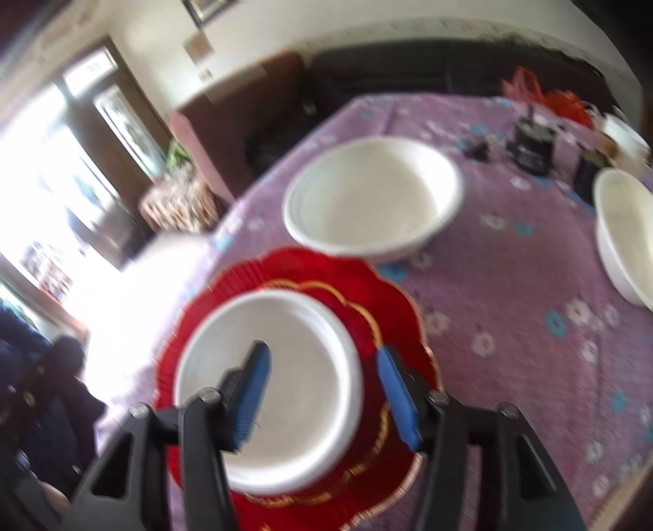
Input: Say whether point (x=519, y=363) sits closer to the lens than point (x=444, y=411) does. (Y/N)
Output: N
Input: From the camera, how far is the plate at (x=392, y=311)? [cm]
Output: 14.3
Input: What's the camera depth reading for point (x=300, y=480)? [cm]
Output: 9.5
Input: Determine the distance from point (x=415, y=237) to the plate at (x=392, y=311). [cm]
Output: 4.7
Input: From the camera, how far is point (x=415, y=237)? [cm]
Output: 14.6
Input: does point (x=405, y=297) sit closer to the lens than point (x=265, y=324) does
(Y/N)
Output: Y
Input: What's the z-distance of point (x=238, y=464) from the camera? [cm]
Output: 11.7
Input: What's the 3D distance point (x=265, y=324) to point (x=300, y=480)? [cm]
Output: 10.2
